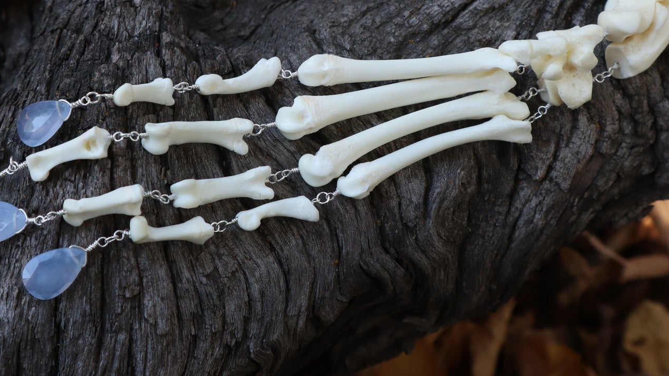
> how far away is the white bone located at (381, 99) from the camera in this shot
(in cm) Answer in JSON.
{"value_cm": 21.2}
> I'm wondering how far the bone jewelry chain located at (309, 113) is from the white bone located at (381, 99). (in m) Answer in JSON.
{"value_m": 0.019}
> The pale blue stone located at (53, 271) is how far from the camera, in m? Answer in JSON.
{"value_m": 0.177}
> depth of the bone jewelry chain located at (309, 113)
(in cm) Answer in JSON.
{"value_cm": 20.3}
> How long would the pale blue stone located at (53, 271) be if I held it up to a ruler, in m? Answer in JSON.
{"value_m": 0.014}
